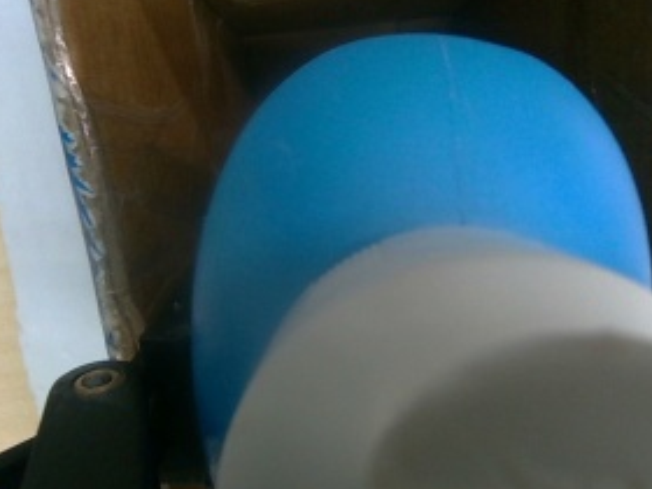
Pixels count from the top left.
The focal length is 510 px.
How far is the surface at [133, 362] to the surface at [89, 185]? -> 3.0 cm
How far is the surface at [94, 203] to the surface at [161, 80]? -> 4.2 cm
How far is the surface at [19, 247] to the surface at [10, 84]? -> 7.9 cm
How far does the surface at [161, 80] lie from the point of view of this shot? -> 11.1 cm
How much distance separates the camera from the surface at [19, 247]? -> 25.4 cm
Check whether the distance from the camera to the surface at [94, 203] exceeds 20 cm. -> No
